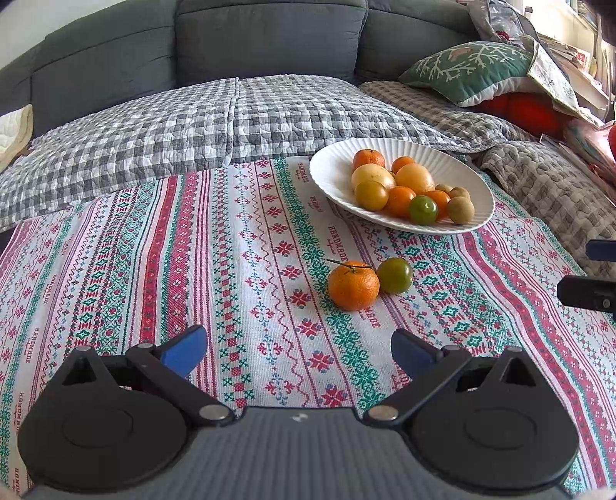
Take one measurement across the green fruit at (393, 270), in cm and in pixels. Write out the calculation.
True size ≈ 2.9 cm
Edges: (391, 258), (399, 293)
Size in the image = sqrt((399 - 391)^2 + (293 - 258)^2) = 36 px
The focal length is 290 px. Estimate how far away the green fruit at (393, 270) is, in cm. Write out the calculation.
Depth = focal length * true size / size in the image = 290 * 2.9 / 36 = 23.4 cm
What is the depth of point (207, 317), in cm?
20.4
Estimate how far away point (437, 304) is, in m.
0.217
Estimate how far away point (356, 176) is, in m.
0.284
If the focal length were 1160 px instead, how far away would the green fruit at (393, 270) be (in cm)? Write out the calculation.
Depth = focal length * true size / size in the image = 1160 * 2.9 / 36 = 93.4 cm
